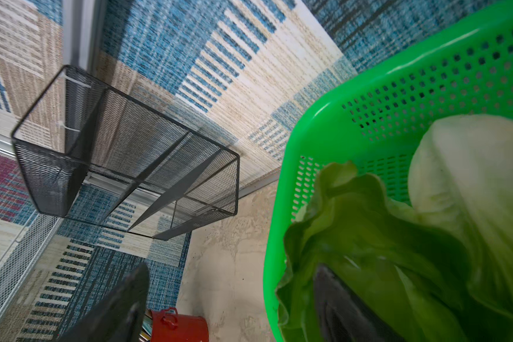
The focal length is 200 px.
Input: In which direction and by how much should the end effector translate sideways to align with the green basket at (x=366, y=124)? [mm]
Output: Right 168 millimeters.
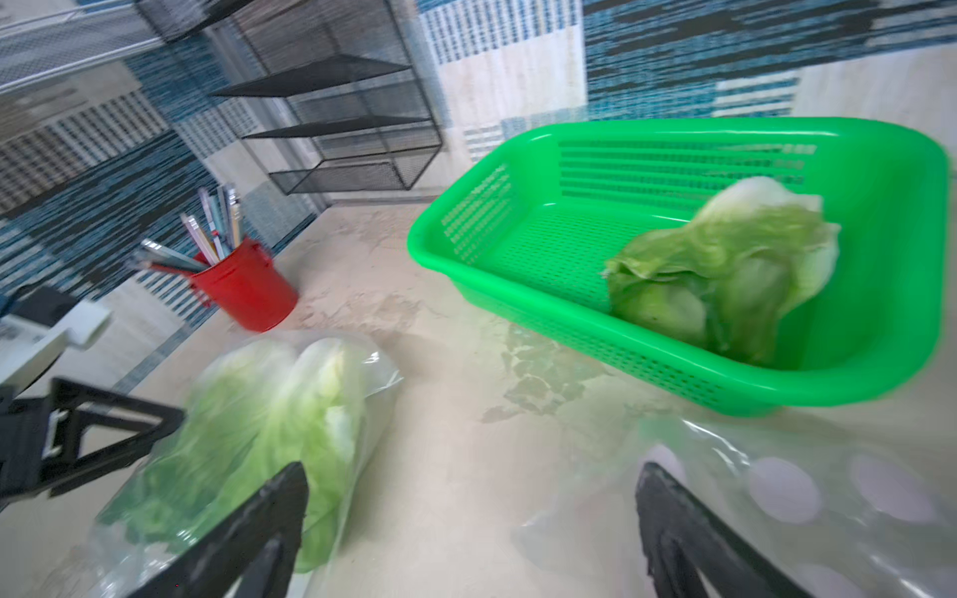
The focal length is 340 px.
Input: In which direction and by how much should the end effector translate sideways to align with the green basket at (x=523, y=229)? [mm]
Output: Right 67 millimeters.
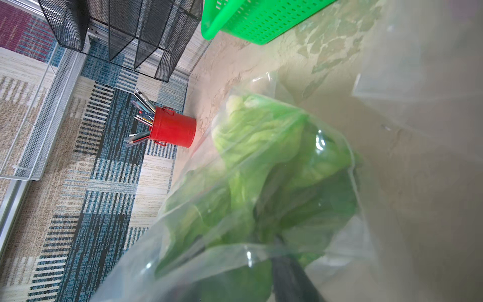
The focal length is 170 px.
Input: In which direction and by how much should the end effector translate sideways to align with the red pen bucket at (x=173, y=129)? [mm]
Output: Left 189 millimeters.
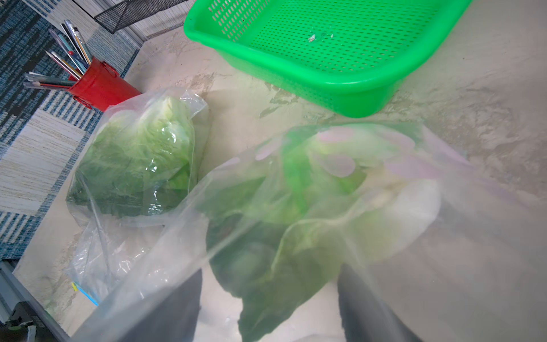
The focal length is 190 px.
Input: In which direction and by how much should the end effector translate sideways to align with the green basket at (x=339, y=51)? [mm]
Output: Right 102 millimeters.
